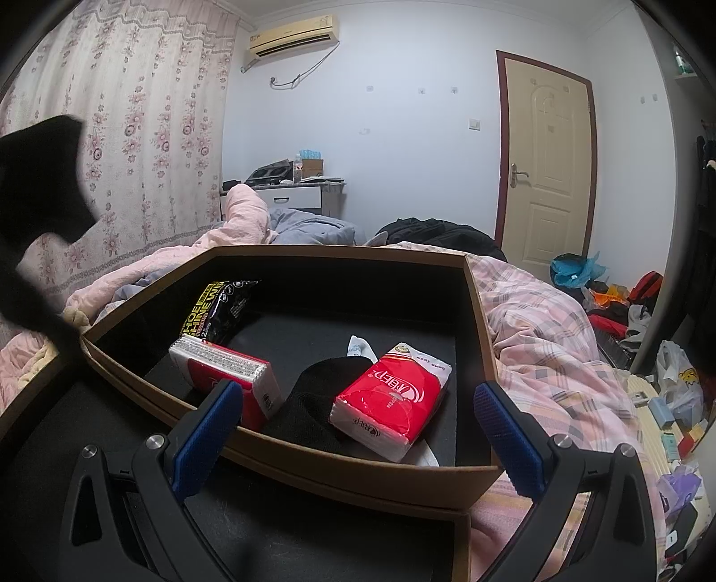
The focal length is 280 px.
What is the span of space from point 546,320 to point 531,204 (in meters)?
2.00

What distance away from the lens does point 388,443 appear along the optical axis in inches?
6.45

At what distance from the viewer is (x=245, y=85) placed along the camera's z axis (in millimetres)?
1792

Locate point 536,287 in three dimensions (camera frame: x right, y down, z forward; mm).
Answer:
(435, -46, 558)

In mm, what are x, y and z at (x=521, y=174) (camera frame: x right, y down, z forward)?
(1314, -1045, 1717)

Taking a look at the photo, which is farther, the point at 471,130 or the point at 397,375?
the point at 471,130

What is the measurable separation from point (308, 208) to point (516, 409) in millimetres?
1928

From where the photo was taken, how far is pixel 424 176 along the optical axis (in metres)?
1.93

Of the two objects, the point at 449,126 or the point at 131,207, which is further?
the point at 449,126

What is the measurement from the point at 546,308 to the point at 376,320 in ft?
1.14

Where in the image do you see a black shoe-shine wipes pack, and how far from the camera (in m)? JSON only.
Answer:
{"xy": [219, 305], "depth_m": 0.306}

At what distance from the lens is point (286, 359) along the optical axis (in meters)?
0.28

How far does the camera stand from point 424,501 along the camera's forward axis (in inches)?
4.57

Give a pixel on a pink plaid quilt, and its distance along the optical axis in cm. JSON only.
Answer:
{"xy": [537, 331], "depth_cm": 34.6}

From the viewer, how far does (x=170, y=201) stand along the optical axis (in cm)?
139.6

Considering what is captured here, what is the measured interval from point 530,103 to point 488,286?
202.4 cm

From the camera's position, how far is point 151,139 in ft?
3.52

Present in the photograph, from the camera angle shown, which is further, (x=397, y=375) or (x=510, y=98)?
(x=510, y=98)

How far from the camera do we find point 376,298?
0.34m

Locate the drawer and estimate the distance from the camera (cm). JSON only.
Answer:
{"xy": [358, 470], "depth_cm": 11.0}
